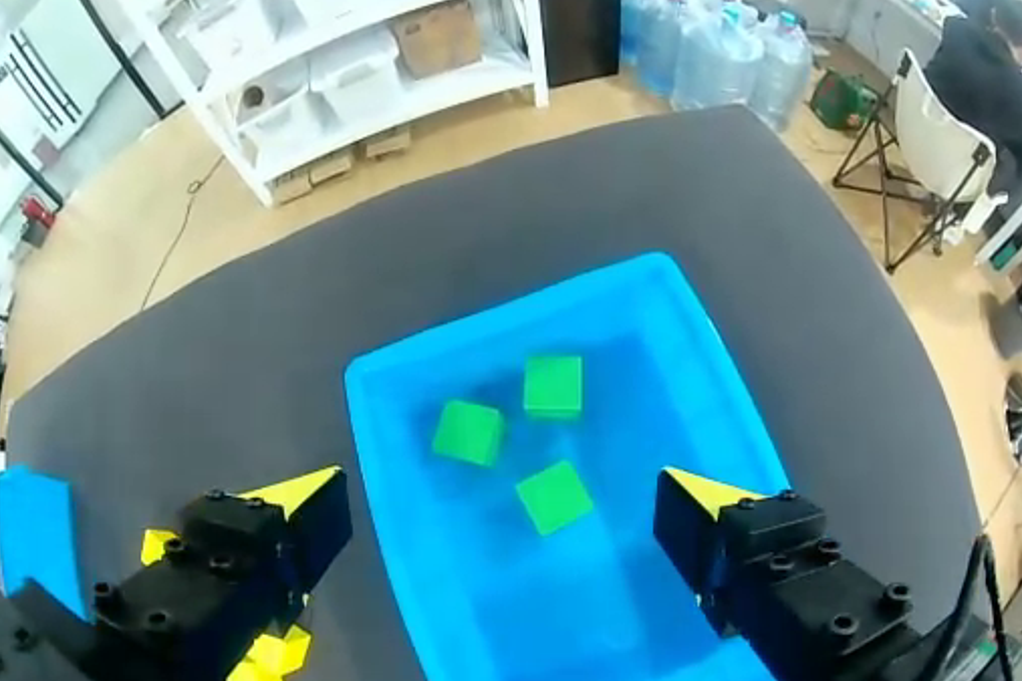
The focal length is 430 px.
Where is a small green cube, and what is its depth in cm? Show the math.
Position in the image: (470, 430)
Endpoints: (437, 423), (500, 440)
Apparent size = √((500 - 437)² + (440 - 423)²) = 65 px
Physical size ≈ 3.4 cm
Distance = focal length × physical size / apparent size = 430 × 3.4 / 65 = 22.5 cm
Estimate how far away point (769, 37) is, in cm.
93.5
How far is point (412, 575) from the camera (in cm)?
15.5
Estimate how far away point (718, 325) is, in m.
0.258
